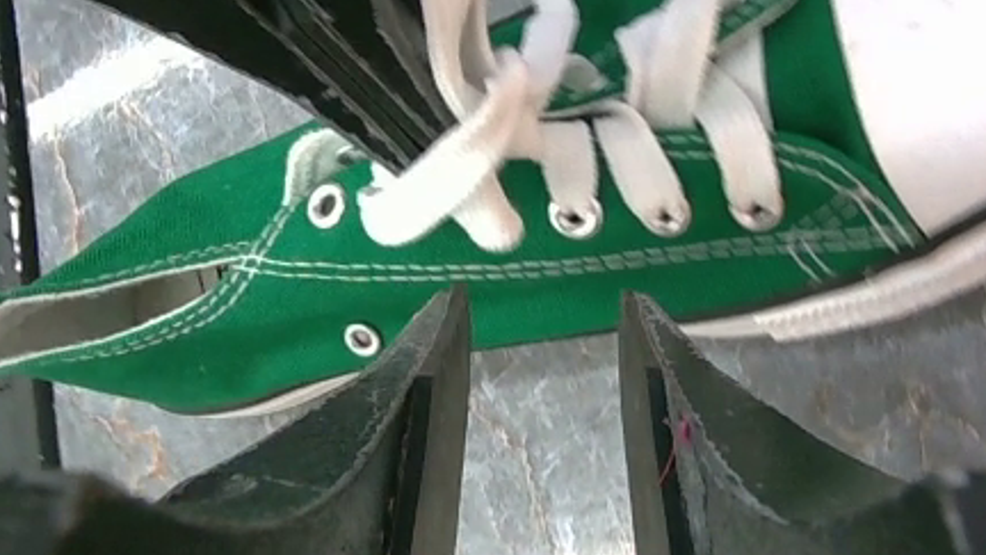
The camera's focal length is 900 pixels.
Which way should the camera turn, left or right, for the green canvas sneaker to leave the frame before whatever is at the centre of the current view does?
left
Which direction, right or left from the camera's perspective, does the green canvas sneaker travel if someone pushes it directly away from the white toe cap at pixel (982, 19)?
left
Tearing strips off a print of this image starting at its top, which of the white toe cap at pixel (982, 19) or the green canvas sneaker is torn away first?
the white toe cap
